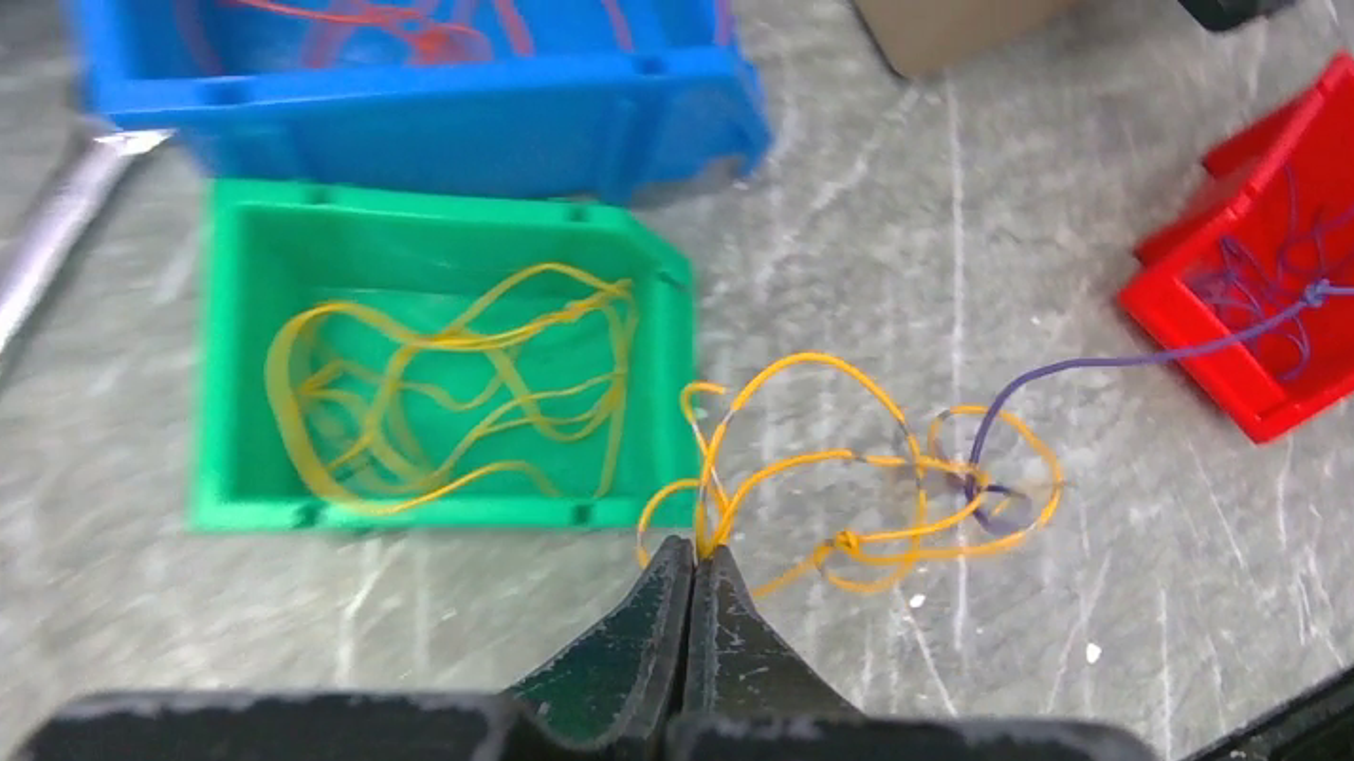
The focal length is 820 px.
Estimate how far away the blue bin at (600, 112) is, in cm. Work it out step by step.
Real size ≈ 22.5 cm
Edges: (88, 101), (761, 101)
Apparent size = 761 - 88 = 673 px
Depth = focal length · real size / apparent size = 820 · 22.5 / 673 = 27.4 cm
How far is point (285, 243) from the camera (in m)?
0.302
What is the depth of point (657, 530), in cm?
37.6
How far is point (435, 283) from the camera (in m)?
0.351
